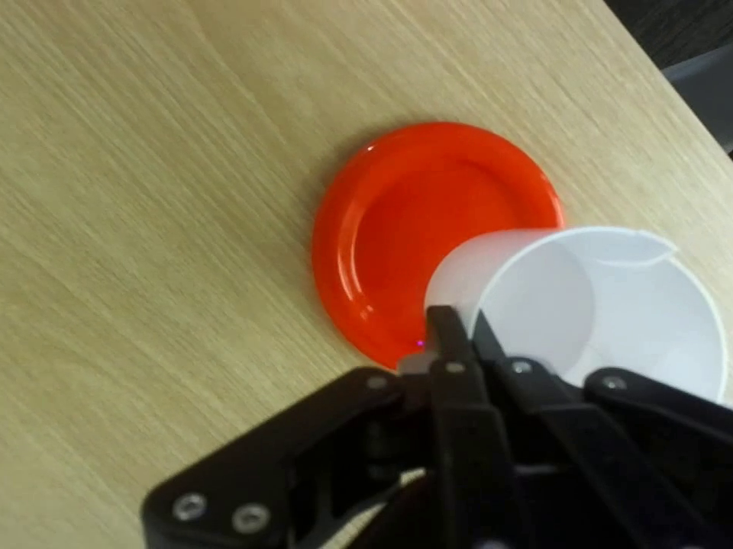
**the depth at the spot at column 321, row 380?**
31.1 centimetres.

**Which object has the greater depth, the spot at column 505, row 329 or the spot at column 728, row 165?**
The spot at column 728, row 165.

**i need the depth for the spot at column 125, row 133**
28.4 centimetres.

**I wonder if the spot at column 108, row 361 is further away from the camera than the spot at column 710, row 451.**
Yes.

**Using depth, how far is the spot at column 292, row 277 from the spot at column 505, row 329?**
12.6 centimetres.

